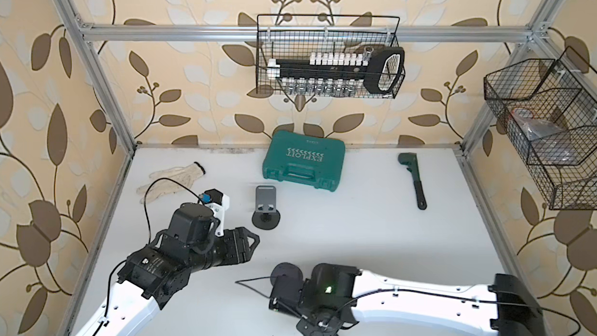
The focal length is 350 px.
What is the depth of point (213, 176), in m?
1.141
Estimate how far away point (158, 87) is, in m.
1.085
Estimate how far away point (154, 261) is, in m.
0.521
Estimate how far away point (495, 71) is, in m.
0.848
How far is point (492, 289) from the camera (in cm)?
44.9
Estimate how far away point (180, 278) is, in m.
0.531
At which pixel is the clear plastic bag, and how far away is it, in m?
(549, 143), 0.715 m
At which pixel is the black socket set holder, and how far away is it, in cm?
(331, 73), 85.0 cm
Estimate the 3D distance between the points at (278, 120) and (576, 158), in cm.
78.4
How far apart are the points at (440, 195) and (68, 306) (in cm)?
110.8
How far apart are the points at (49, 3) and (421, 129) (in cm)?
113.1
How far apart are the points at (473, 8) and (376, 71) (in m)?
0.324
